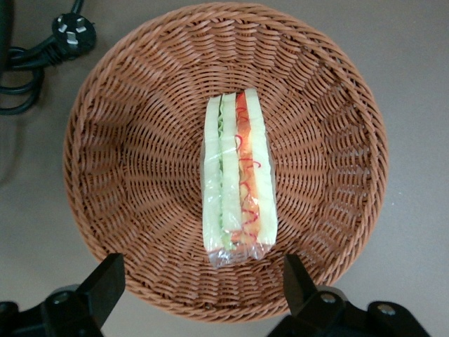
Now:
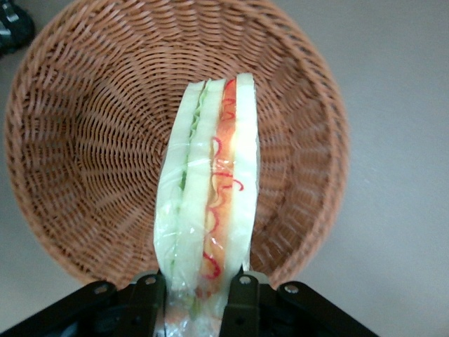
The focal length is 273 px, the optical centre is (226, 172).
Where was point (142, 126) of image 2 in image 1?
[191, 138]
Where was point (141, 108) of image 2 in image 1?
[192, 121]
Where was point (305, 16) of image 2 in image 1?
[347, 49]
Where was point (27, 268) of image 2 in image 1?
[58, 266]
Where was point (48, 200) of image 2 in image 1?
[95, 202]
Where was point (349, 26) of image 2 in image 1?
[385, 61]
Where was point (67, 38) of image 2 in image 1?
[136, 53]
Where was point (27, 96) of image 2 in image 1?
[91, 103]
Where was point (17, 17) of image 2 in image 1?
[84, 29]
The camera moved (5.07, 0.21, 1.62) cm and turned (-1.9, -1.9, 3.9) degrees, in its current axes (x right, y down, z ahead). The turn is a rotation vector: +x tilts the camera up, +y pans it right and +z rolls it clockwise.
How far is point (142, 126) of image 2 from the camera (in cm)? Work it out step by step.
In image 1: (191, 138)
Lens distortion: small
With the camera's turn undone = (191, 138) rotated by (1.9, 1.9, -3.9) degrees = (197, 131)
Parallax in x = 197 - 142 = 55 px
Pixels from centre = 197 - 226 = -29 px
Depth = (focal length · move right - pixels from centre · move ahead) / parallax = (273 · 5.07 - (-29) · 1.62) / 55 = (1384.11 - (-46.98)) / 55 = 1431.09 / 55 = 26.0 cm
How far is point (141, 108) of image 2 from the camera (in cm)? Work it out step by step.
In image 1: (192, 121)
Lens distortion: small
With the camera's turn undone = (192, 121) rotated by (1.9, 1.9, -3.9) degrees = (197, 114)
Parallax in x = 197 - 141 = 56 px
Pixels from centre = 197 - 226 = -29 px
Depth = (focal length · move right - pixels from centre · move ahead) / parallax = (273 · 5.07 - (-29) · 1.62) / 56 = (1384.11 - (-46.98)) / 56 = 1431.09 / 56 = 25.6 cm
